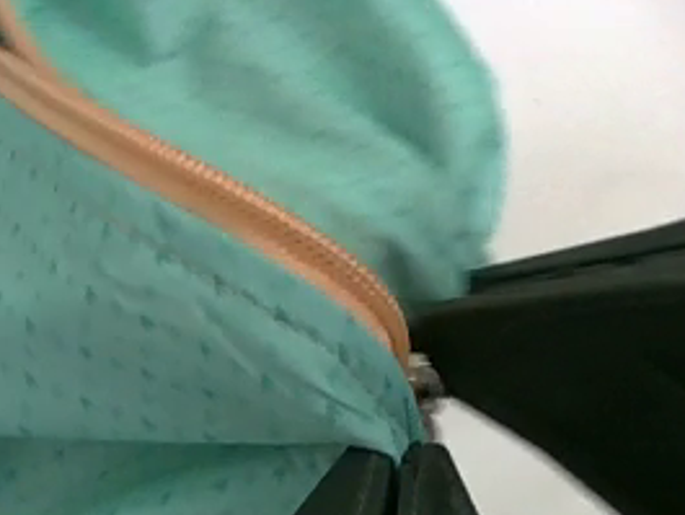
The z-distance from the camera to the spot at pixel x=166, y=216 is 16.6 centimetres.
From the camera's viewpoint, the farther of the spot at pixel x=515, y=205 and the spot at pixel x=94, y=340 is the spot at pixel x=515, y=205.
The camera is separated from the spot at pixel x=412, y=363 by 16.2 centimetres.
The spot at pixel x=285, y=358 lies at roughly 14.7 centimetres from the camera.
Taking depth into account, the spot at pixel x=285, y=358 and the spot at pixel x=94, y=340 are 3.5 centimetres apart.
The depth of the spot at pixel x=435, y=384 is 16.2 centimetres.
